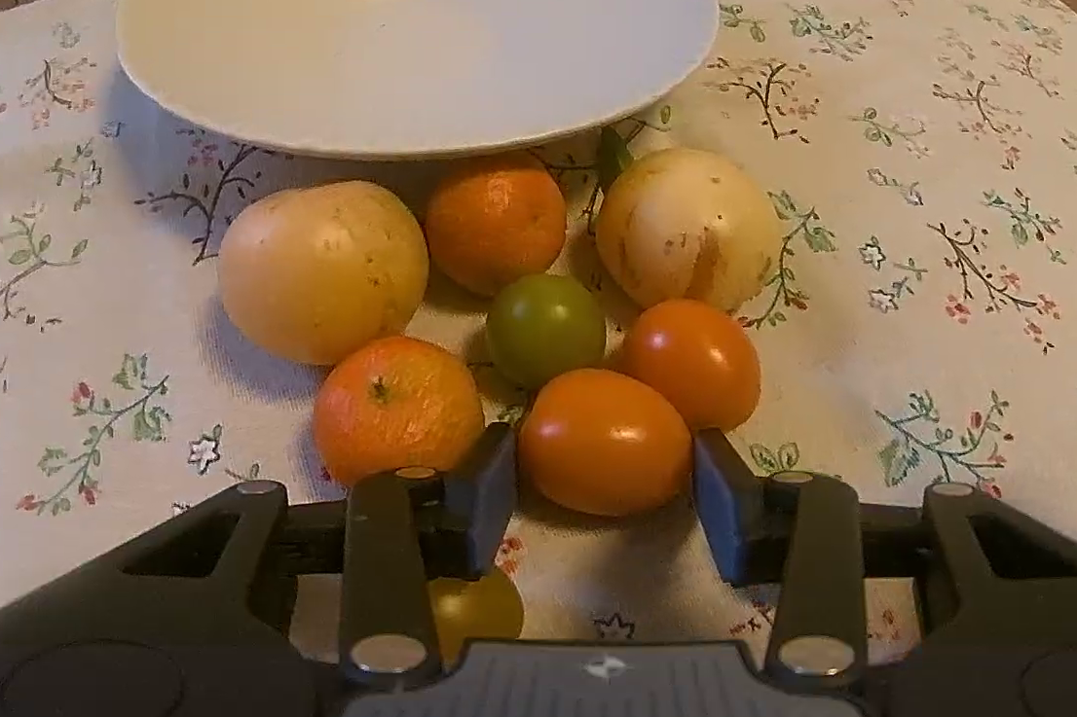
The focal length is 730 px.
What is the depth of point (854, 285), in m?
0.212
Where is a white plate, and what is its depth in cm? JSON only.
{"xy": [395, 13], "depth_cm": 26.7}
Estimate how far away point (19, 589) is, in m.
0.114
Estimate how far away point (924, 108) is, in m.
0.287
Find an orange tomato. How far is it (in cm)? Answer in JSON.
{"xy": [602, 443], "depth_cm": 14.4}
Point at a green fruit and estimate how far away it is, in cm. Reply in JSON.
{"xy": [541, 324], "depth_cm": 16.6}
